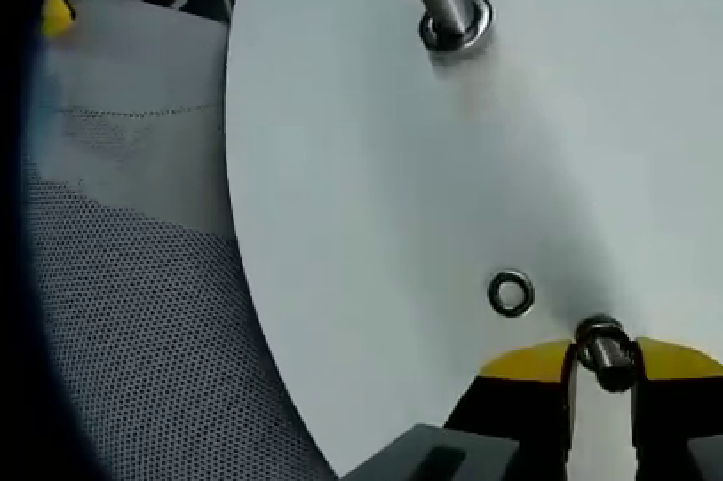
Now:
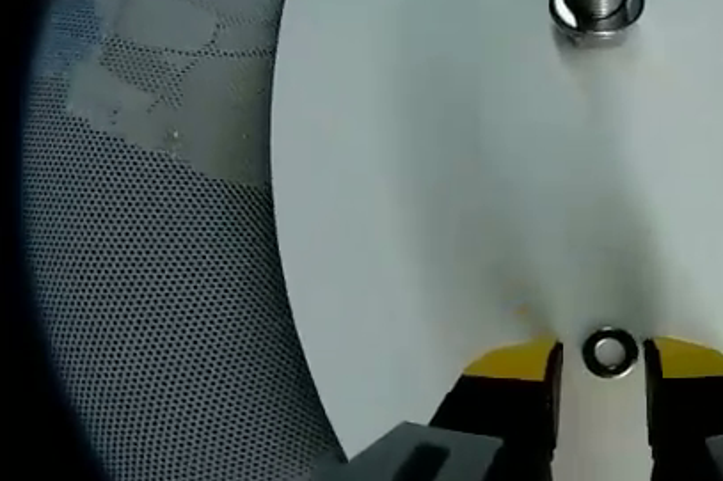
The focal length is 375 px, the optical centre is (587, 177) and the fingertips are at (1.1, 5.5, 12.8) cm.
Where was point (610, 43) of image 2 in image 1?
[471, 55]
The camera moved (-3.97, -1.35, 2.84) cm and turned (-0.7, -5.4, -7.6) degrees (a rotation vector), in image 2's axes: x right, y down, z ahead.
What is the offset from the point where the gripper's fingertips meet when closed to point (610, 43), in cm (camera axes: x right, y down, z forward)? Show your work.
Same point in image 1: (471, 55)
Lens distortion: too large to triangulate
Depth ≈ 14.7 cm
Right of the camera ≈ 0.9 cm
Down from the camera ≈ -5.5 cm
From the fingertips = (right, down, depth) − fingertips = (0.9, -5.5, 14.7) − (1.1, 5.5, 12.8) = (-0.2, -11.0, 1.9) cm
Between the fingers? no
